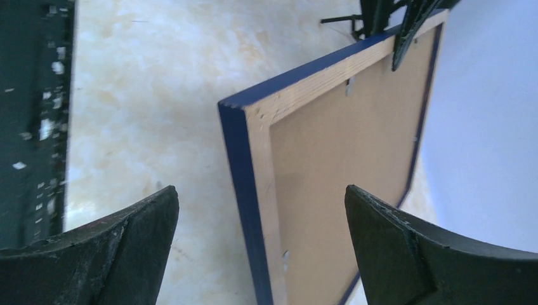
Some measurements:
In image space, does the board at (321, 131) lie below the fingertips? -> No.
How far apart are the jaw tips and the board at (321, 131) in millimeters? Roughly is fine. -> 68 millimetres, roughly.
